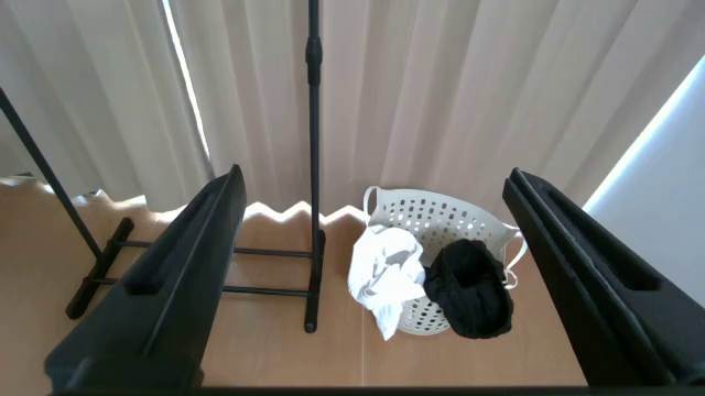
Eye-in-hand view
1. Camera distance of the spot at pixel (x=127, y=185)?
The z-distance from the camera to the spot at pixel (x=127, y=185) is 138 centimetres.
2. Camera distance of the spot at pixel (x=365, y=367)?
The z-distance from the camera to the spot at pixel (x=365, y=367) is 108 centimetres.
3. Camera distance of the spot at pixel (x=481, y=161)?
The z-distance from the camera to the spot at pixel (x=481, y=161) is 124 centimetres.
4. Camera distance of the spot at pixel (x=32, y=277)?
The z-distance from the camera to the spot at pixel (x=32, y=277) is 122 centimetres.
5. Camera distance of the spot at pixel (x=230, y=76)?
The z-distance from the camera to the spot at pixel (x=230, y=76) is 106 centimetres.
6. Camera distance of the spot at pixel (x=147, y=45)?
The z-distance from the camera to the spot at pixel (x=147, y=45) is 97 centimetres.
